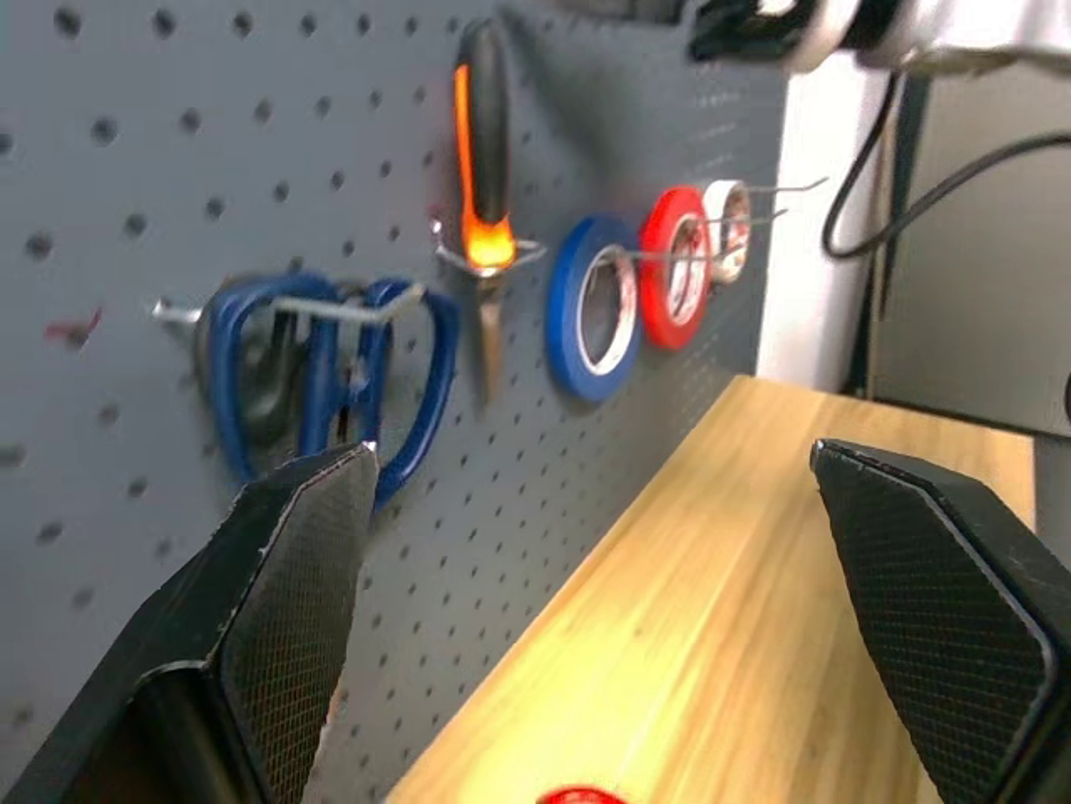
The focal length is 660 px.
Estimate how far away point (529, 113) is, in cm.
32.4
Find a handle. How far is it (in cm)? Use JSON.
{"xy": [481, 99], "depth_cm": 26.2}
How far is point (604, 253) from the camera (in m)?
0.396
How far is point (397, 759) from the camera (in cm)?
34.9
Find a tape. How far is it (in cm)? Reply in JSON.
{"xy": [599, 242], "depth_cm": 38.6}
